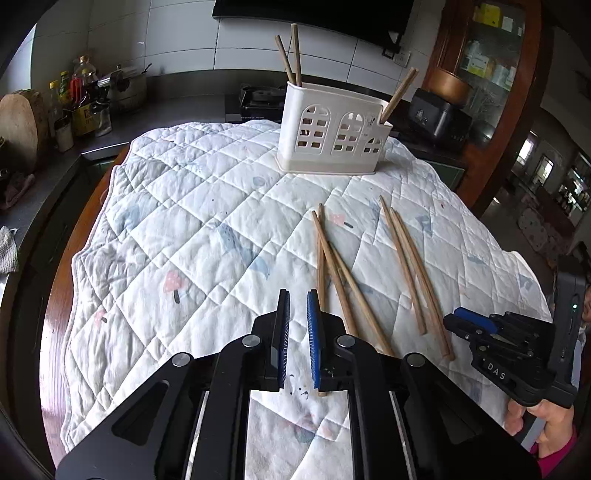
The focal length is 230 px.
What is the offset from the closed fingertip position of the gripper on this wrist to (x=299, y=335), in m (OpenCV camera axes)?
(0.001, 0.048, 0.054)

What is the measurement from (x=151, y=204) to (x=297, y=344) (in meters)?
0.26

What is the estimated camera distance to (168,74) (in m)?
0.67

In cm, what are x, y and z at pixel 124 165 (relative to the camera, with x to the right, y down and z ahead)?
(-29.4, -12.5, 28.8)

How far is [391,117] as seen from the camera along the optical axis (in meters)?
1.02

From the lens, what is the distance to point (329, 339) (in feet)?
0.28

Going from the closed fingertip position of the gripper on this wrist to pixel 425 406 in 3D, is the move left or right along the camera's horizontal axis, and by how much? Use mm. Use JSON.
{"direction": "right", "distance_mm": 37}

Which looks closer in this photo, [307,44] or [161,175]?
[161,175]

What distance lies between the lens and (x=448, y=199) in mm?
429

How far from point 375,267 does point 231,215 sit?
0.602 ft

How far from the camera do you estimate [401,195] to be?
393 mm

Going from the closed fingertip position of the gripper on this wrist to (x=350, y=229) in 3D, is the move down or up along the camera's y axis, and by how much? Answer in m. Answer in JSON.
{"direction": "up", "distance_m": 0.048}

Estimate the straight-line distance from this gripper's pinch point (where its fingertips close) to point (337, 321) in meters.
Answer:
0.04

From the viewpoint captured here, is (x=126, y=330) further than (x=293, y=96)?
No

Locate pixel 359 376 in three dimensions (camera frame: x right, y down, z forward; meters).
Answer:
(0.020, 0.043, 0.061)

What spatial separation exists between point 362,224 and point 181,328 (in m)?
0.25

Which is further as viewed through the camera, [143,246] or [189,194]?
[189,194]

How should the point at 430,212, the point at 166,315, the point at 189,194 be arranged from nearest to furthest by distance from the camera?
1. the point at 166,315
2. the point at 189,194
3. the point at 430,212

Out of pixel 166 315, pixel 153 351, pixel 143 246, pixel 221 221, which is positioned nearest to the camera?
pixel 153 351

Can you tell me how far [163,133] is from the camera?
41.6 cm

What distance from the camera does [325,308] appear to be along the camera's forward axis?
0.21 meters

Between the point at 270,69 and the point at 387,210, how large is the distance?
92.7 cm

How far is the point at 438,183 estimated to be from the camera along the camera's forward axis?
19.06 inches

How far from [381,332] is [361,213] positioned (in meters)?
0.18

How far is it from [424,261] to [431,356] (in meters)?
0.14

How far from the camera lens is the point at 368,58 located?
2.832ft

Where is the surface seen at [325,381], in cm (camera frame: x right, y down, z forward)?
(0.9, 4.9, 6.6)
